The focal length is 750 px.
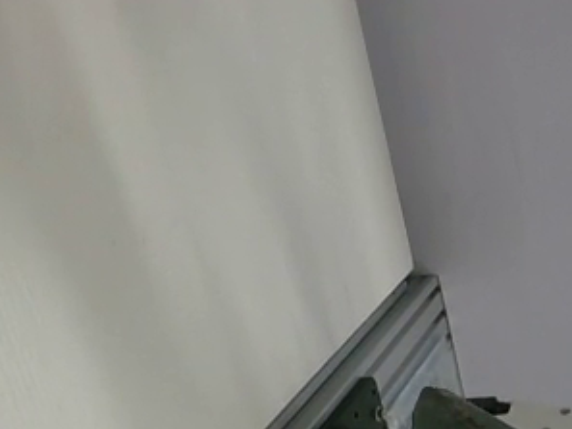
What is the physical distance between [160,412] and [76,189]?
14.7 cm

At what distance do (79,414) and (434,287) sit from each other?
53.7 centimetres

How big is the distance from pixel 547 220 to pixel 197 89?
0.432 meters

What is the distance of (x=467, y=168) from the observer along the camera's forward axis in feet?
2.668

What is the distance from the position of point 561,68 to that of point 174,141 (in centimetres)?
41.5

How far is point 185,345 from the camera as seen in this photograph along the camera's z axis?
48.1 cm

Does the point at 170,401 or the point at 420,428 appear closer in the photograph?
the point at 420,428

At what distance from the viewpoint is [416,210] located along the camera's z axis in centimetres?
85.2

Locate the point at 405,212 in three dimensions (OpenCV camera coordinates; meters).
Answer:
(0.129, 0.000, 0.858)

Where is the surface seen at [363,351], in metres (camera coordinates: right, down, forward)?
(0.071, 0.128, 0.703)

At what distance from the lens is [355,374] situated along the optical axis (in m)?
0.674

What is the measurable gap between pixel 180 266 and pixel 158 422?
102 millimetres

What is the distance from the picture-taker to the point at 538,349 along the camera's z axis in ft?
2.779

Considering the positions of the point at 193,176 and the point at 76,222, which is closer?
the point at 76,222

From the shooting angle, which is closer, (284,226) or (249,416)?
(249,416)

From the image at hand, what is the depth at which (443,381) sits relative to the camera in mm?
863

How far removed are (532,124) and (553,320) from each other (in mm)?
212

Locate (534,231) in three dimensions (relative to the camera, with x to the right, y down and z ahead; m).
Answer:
(0.251, 0.020, 0.806)

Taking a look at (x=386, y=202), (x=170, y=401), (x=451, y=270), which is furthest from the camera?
(x=451, y=270)

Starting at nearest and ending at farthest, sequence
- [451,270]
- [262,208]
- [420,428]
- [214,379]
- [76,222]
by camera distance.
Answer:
[420,428] → [76,222] → [214,379] → [262,208] → [451,270]

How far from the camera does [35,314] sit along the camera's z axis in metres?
0.379

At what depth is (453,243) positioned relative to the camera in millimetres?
848

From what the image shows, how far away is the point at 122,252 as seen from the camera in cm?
44.0
